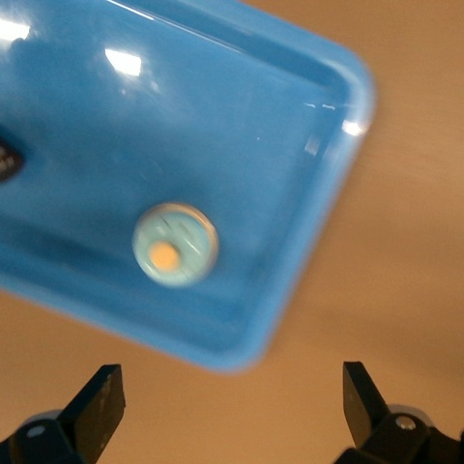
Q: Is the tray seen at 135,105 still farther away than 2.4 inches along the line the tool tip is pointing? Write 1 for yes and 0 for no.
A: 1
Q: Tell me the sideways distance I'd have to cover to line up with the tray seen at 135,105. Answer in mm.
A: Should be 82 millimeters left.
